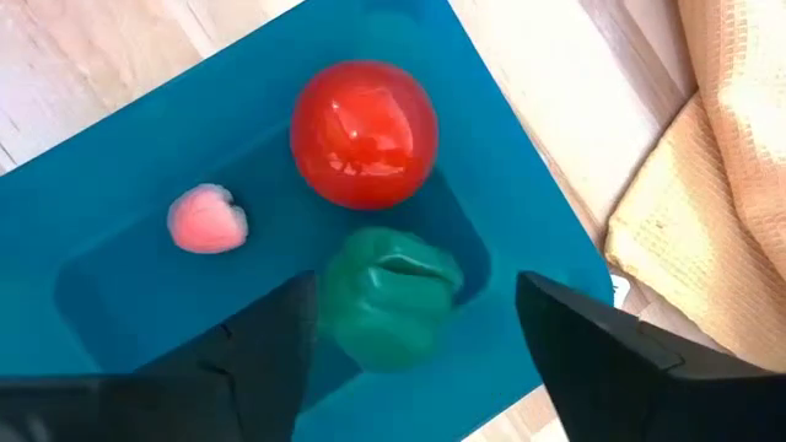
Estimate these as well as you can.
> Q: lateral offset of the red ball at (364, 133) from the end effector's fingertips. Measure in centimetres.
left by 1.9 cm
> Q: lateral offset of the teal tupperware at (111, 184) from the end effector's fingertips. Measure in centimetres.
left by 12.5 cm
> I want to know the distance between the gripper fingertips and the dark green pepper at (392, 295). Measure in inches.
0.9 in
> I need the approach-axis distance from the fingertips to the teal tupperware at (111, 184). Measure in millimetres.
62 mm
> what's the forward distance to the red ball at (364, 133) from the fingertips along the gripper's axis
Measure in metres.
0.033 m
